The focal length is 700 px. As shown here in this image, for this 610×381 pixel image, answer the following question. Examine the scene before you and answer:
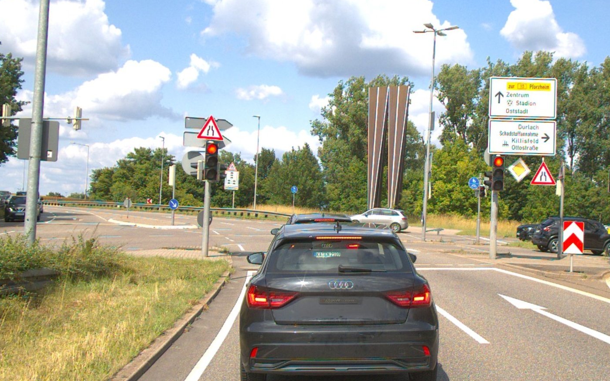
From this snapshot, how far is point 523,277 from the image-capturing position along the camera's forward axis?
638 inches

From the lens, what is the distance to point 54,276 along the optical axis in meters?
11.2

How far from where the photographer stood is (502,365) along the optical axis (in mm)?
7088

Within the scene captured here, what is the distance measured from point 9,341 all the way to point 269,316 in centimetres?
296

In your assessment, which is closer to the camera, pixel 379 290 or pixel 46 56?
pixel 379 290

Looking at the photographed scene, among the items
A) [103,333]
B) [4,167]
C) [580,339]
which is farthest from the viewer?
[4,167]

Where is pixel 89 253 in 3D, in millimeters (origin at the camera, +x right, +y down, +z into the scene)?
(-3690, 1042, 12279)

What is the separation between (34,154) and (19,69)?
48705 mm

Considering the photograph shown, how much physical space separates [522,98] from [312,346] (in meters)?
19.6

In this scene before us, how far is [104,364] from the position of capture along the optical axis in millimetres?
6379

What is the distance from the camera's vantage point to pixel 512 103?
23327 millimetres

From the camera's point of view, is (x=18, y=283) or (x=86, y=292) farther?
(x=86, y=292)

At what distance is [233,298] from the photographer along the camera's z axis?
12.6 m

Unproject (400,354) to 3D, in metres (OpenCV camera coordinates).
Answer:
(0.77, 1.26, 5.63)

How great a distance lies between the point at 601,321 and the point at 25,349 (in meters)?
7.60

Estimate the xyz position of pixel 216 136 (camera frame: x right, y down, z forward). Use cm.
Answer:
(-277, -162, 2231)

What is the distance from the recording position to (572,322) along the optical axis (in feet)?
32.0

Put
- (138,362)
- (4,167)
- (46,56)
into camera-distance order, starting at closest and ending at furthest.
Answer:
(138,362) < (46,56) < (4,167)

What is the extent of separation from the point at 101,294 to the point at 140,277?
2630 millimetres

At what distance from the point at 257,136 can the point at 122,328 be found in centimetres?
5281

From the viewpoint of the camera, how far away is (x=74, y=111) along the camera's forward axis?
1550 inches

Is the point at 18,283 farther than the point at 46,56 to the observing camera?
No

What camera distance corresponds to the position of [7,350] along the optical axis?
683cm
